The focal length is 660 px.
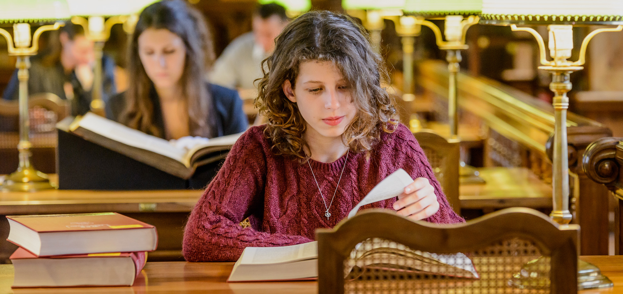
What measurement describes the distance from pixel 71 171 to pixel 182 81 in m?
0.71

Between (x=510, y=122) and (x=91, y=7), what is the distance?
2.37m

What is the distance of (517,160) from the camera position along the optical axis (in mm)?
3486

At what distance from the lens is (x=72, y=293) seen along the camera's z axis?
1274 millimetres

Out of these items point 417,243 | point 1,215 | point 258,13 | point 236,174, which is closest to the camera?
point 417,243

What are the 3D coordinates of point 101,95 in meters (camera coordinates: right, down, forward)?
(-1.53, -0.38, 4.86)

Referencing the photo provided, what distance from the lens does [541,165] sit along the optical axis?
9.01 feet

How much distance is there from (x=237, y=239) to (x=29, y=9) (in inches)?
54.0

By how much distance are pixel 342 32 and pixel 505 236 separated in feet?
2.67

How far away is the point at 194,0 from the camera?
8.48 m

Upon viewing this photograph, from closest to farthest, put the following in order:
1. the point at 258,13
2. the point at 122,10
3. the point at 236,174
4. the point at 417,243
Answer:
1. the point at 417,243
2. the point at 236,174
3. the point at 122,10
4. the point at 258,13

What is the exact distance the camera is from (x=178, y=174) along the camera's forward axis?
233 cm

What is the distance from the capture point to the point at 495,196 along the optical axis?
234 cm

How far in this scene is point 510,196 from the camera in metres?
2.33

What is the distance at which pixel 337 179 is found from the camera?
1670 millimetres

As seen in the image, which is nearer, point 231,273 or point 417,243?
point 417,243

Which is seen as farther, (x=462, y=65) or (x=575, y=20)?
(x=462, y=65)

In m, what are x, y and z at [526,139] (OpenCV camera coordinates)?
(0.99, -0.04, 3.05)

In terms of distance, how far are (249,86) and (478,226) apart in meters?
5.05

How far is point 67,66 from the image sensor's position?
5.92 meters

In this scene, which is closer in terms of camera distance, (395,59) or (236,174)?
(236,174)

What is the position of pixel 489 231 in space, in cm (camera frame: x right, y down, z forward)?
(24, 11, 90)

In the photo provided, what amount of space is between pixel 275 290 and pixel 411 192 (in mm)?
366
